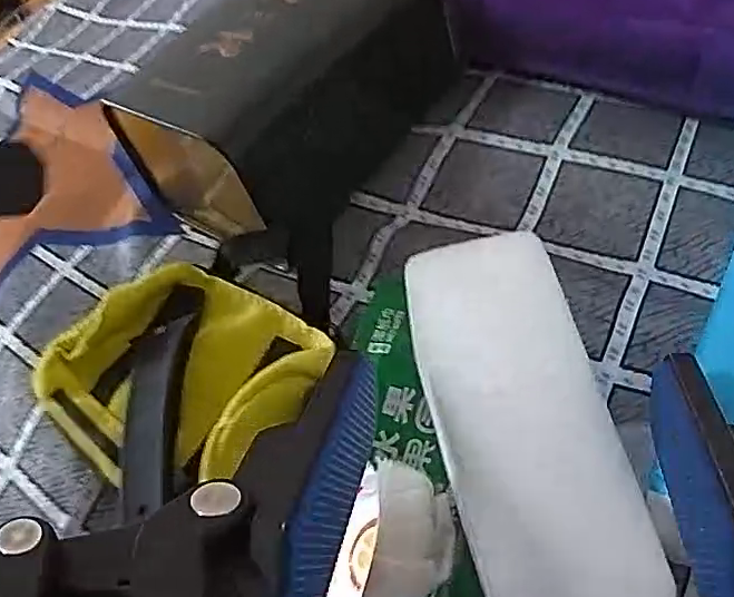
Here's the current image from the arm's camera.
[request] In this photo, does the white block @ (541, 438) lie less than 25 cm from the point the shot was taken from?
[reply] yes
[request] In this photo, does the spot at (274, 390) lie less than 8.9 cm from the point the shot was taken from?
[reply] no
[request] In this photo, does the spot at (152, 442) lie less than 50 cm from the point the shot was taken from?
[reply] yes
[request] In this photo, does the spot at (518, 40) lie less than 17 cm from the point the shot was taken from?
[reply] no
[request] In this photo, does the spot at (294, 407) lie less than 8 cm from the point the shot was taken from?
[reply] no
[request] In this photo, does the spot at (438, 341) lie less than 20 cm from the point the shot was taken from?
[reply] yes
